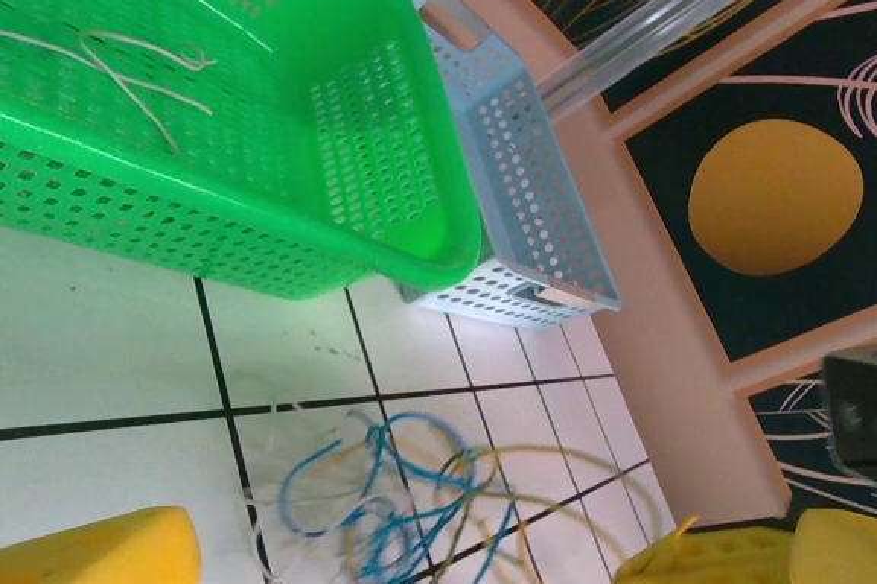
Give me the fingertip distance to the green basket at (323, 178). 32.3 centimeters
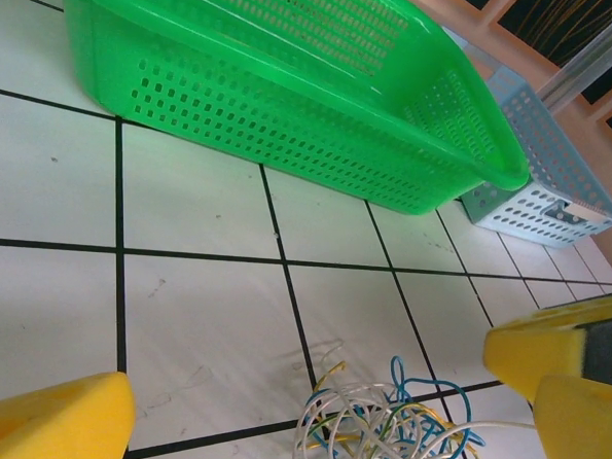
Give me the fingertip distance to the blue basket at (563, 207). 41.4 centimeters
